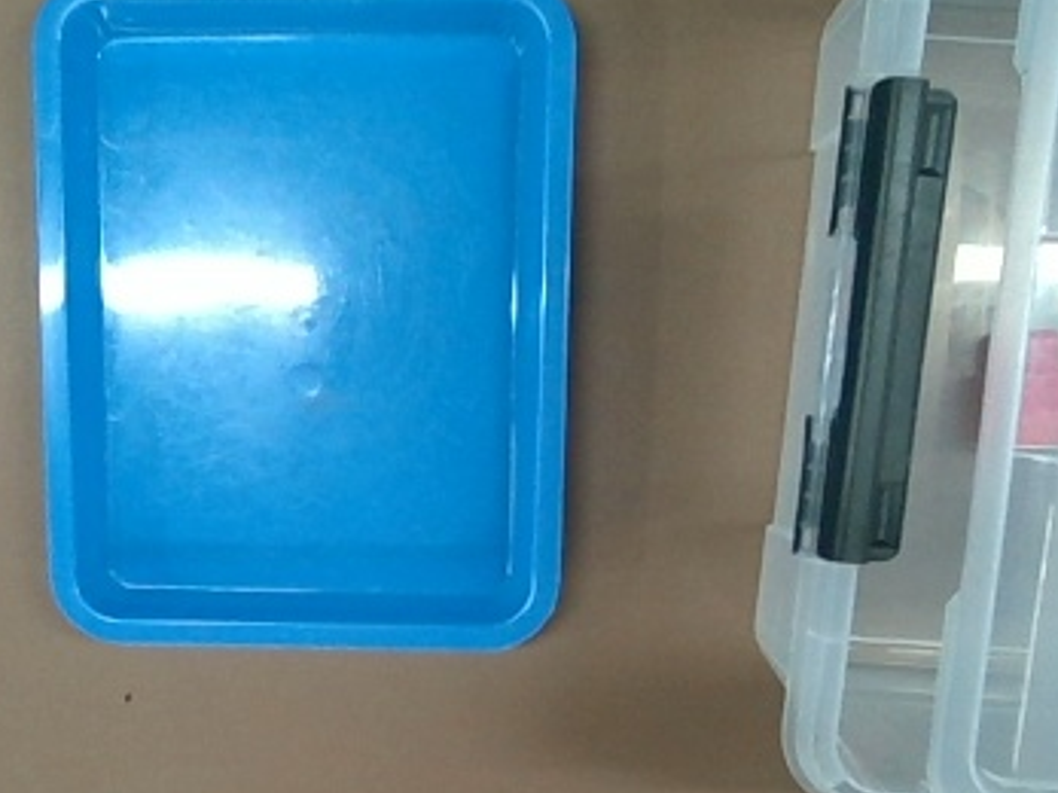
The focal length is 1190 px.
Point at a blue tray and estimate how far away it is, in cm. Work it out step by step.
Position in the image: (306, 169)
Edges: (44, 309), (565, 309)
Span in the image = 565 − 44 = 521 px
True span ≈ 26.1 cm
Distance = focal length × true span ÷ span in the image = 1190 × 26.1 ÷ 521 = 59.6 cm
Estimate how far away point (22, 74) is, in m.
0.602
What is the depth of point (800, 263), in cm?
60.4
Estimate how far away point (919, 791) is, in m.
0.473
